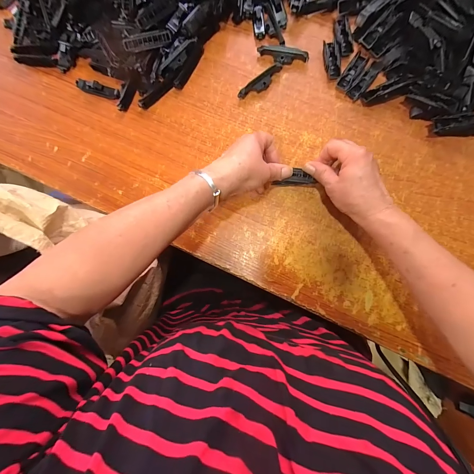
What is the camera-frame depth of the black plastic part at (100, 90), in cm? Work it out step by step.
Opposite edges: (75, 82), (120, 95)
True size across the view ≈ 8.1 cm
Size in pixels = √((120 − 75)² + (95 − 82)²) = 47 px
Focal length ≈ 250 px
Distance = focal length × true size / size in pixels = 250 × 8.1 / 47 = 43.1 cm
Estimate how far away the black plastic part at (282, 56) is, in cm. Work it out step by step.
Opposite edges: (259, 54), (308, 54)
True size across the view ≈ 7.9 cm
Size in pixels = 308 − 259 = 49 px
Distance = focal length × true size / size in pixels = 250 × 7.9 / 49 = 40.3 cm
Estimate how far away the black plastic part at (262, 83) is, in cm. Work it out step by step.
Opposite edges: (239, 98), (282, 66)
True size across the view ≈ 8.6 cm
Size in pixels = √((282 − 239)² + (98 − 66)²) = 54 px
Distance = focal length × true size / size in pixels = 250 × 8.6 / 54 = 39.8 cm
